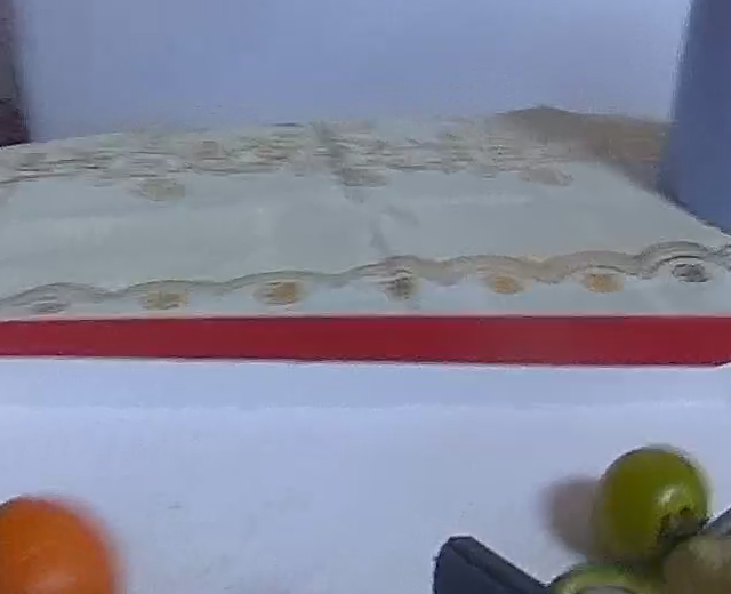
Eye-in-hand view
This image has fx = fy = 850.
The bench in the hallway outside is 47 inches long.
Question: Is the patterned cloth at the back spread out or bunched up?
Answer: The patterned cloth is spread out.

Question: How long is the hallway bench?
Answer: The hallway bench is 47 inches long.

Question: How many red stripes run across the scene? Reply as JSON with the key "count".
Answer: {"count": 1}

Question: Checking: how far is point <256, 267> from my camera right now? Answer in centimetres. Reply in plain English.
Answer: Maybe 40.0 centimetres.

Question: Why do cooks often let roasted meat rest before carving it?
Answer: Resting helps the meat hold on to its juices when it is cut.

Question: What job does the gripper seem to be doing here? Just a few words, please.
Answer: Picking up fruit

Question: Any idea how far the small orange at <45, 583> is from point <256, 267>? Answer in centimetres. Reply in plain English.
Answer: Roughly 24.2 centimetres in a straight line.

